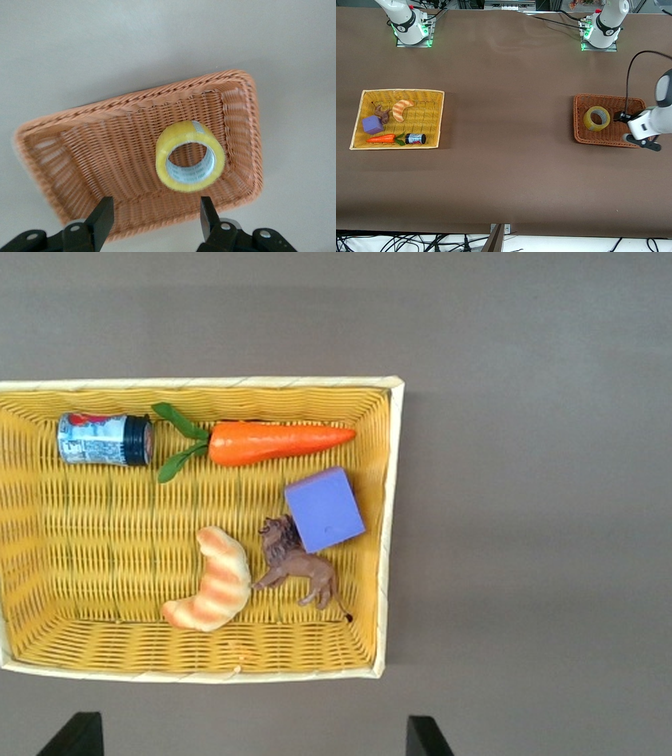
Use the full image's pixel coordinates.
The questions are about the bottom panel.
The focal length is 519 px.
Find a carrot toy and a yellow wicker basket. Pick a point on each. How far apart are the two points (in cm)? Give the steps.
Carrot toy: at (266, 440), depth ≈ 49.3 cm
Yellow wicker basket: at (388, 524), depth ≈ 47.5 cm
Difference in the image plane ≈ 13.8 cm
Depth difference = 49.3 − 47.5 = 1.8 cm
Distance = √(difference in the image plane² + depth difference²) = √(13.8² + 1.8²) = 13.9 cm
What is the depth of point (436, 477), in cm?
53.4
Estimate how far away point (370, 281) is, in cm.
49.2
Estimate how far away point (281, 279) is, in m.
0.490
